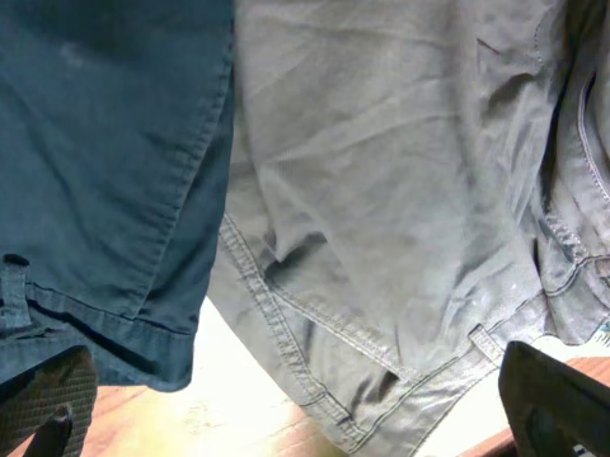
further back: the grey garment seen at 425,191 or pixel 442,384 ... pixel 442,384
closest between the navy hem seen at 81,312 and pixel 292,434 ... navy hem seen at 81,312
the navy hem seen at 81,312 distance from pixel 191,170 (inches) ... 4
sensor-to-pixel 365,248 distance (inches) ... 9
